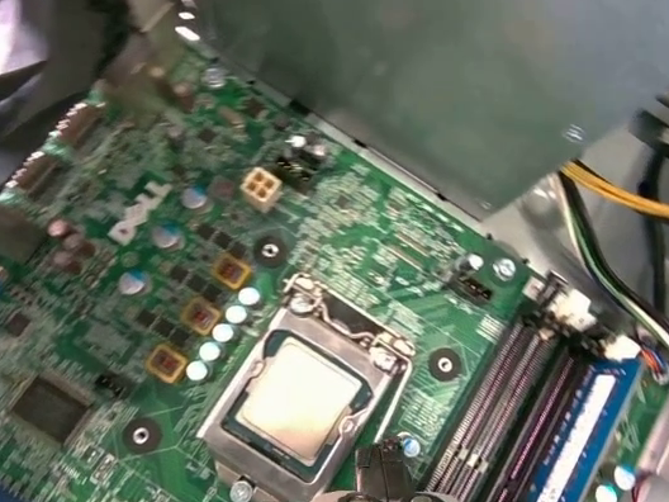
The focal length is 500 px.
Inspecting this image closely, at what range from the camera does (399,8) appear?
130mm

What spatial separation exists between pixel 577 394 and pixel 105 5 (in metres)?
0.184

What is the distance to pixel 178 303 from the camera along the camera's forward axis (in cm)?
17.6

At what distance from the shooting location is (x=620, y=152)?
21.8cm

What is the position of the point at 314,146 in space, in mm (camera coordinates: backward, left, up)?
(-184, 7, 38)

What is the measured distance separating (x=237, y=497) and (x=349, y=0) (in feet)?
0.507

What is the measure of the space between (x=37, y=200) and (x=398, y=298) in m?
0.133

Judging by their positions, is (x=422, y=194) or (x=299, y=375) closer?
(x=299, y=375)

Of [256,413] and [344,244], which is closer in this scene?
[256,413]

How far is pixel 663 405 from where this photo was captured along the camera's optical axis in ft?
0.610

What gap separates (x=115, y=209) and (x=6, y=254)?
0.120 feet

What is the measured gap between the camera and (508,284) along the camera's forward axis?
189 millimetres

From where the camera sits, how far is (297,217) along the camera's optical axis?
0.187 meters

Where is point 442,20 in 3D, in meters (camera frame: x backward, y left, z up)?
(-0.125, -0.027, 0.057)

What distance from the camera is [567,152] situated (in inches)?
5.43

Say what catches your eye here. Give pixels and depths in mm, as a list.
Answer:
- motherboard [110,289]: 176 mm
- cpu [300,398]: 168 mm
- white printed logo [138,218]: 182 mm
- board [86,327]: 172 mm

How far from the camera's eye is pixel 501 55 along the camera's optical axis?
12.3 cm

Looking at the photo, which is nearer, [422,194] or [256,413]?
[256,413]
